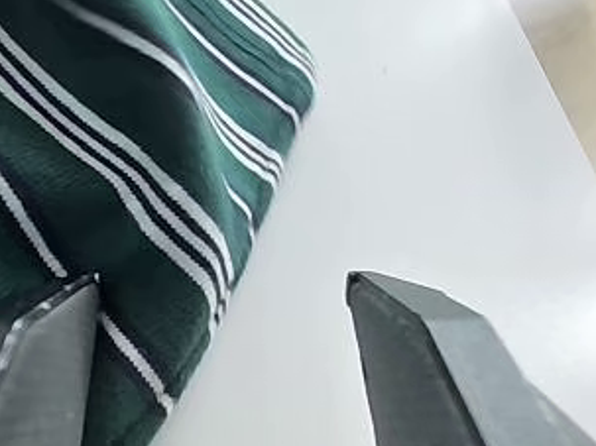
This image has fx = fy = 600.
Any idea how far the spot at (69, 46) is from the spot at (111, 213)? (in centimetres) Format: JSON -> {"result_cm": 3.1}
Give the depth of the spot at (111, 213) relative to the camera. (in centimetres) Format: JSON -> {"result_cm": 10.1}
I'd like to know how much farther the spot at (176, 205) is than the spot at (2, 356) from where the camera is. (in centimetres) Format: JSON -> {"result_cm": 4.2}
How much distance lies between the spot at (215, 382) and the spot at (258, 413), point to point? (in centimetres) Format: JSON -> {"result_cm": 1.2}
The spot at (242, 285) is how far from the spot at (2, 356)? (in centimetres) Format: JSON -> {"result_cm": 6.5}
